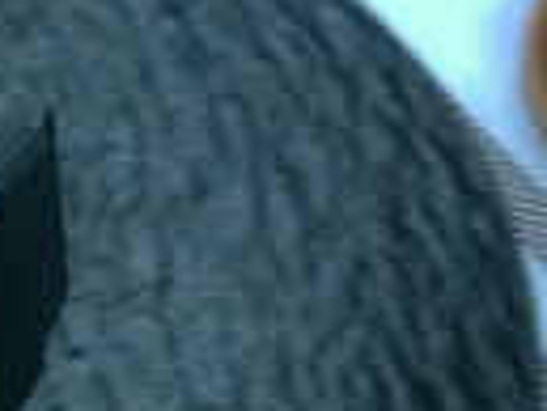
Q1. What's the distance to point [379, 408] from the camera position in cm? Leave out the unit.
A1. 17.0

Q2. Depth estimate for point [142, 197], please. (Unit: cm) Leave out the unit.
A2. 19.5

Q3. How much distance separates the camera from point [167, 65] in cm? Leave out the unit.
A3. 20.0

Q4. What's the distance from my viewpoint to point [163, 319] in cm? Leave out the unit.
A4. 18.6

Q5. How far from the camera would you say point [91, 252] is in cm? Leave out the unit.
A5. 19.4

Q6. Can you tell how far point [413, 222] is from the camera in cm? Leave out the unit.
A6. 17.6

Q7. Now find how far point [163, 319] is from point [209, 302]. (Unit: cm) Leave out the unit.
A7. 1.0

